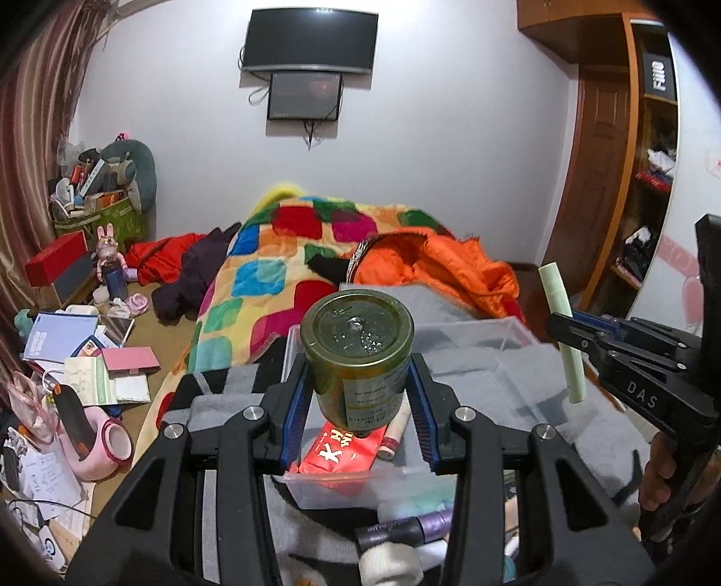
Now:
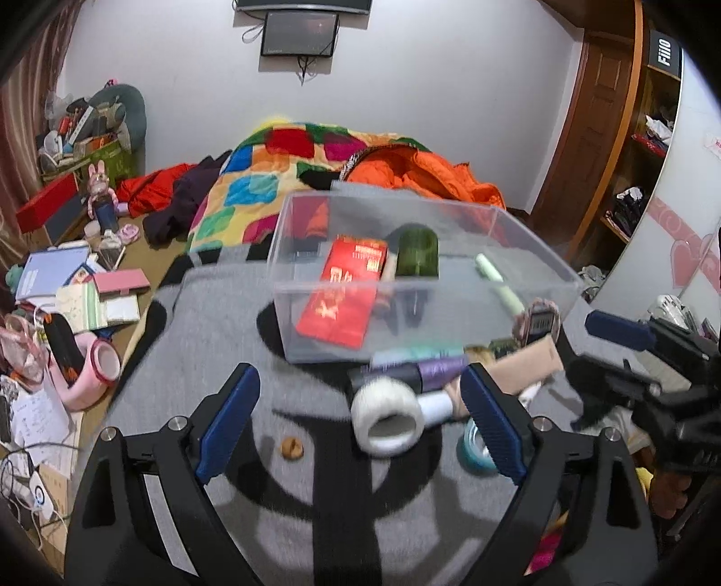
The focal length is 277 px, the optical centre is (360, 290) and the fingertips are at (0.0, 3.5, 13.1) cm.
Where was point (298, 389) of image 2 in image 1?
[310, 534]
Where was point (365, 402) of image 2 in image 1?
[370, 567]
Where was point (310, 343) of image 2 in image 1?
[320, 491]
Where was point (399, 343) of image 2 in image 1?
[405, 493]
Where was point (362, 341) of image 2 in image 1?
[369, 490]
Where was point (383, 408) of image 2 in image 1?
[385, 573]
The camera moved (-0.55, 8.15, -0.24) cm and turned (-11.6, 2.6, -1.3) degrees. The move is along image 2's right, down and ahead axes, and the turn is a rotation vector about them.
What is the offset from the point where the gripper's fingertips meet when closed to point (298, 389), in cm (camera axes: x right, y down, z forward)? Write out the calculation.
Same point in image 1: (310, 534)
Lens distortion: too large to triangulate
Estimated depth ≈ 17.4 cm
Right of the camera ≈ -4.2 cm
Down from the camera ≈ 6.6 cm
From the fingertips = (right, down, depth) - fingertips = (-4.2, 6.6, 17.4) - (0.0, 3.5, 13.1) = (-4.2, 3.1, 4.3) cm
Between the fingers? no
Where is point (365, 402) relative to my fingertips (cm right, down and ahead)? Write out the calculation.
Same point in image 1: (370, 567)
Lens distortion: too large to triangulate
Estimated depth ≈ 13.4 cm
Right of the camera ≈ 0.3 cm
Down from the camera ≈ 5.7 cm
From the fingertips = (right, down, depth) - fingertips = (0.3, 5.7, 13.4) - (0.0, 3.5, 13.1) = (0.3, 2.2, 0.3) cm
Between the fingers? no
